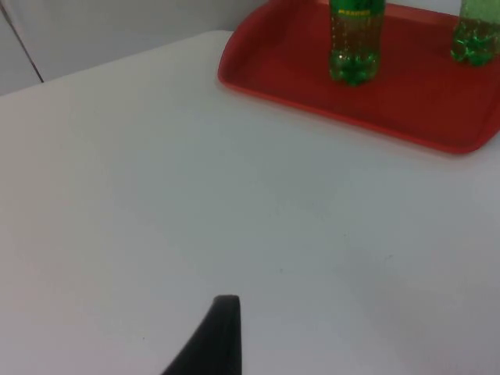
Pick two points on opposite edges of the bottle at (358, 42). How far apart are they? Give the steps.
True size ≈ 5.8 cm
Opposite edges: (331, 42), (380, 42)
Size in the image = 380 − 331 = 49 px
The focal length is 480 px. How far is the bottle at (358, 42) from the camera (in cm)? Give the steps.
Distance = focal length × true size ÷ size in the image = 480 × 5.8 ÷ 49 = 56.8 cm
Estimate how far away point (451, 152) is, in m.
0.524
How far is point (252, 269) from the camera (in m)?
0.462
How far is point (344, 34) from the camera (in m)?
0.574
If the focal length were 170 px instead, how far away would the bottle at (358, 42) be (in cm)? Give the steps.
Distance = focal length × true size ÷ size in the image = 170 × 5.8 ÷ 49 = 20.1 cm
